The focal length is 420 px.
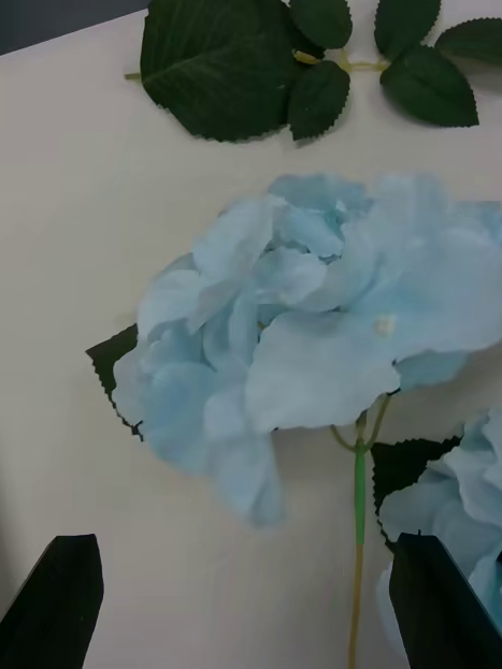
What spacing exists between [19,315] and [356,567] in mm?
216

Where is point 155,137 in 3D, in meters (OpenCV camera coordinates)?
(-0.053, -0.109, 0.233)

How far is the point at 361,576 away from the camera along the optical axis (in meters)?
0.20

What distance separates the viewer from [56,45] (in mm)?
241

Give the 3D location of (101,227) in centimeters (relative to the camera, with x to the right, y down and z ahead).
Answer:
(-8.1, -5.8, 22.8)

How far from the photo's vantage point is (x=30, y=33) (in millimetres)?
242

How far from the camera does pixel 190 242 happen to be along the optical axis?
0.23 m

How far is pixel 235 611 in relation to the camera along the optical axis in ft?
0.67

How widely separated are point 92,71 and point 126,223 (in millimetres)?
94

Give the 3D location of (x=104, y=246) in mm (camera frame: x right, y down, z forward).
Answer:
(-79, -48, 226)

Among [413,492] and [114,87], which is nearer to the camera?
[413,492]

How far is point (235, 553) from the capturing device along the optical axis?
0.21 metres

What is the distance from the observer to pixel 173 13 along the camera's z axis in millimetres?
209

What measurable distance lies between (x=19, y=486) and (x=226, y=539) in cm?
10.9

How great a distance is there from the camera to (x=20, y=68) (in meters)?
0.24

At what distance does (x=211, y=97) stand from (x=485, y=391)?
210 millimetres

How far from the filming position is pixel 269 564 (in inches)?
8.12

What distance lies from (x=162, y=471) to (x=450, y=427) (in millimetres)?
147

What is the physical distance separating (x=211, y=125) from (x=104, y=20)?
3.71 inches
